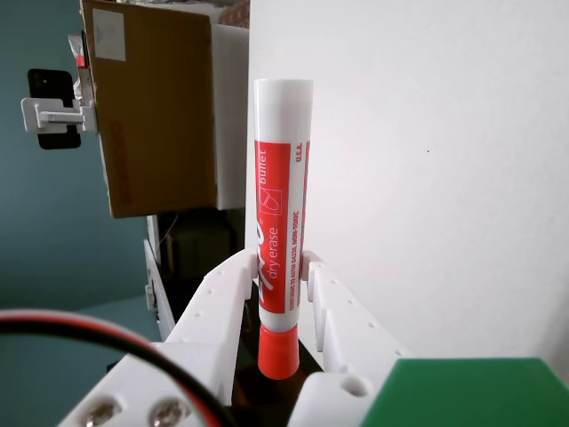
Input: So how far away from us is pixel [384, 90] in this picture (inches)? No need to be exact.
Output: 9
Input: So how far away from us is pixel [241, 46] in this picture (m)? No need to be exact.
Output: 0.67
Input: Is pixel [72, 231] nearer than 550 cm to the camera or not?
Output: Yes
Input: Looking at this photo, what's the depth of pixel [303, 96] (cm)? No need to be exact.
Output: 11
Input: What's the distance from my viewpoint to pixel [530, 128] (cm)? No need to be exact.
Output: 16
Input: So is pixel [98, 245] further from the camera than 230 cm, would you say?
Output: Yes
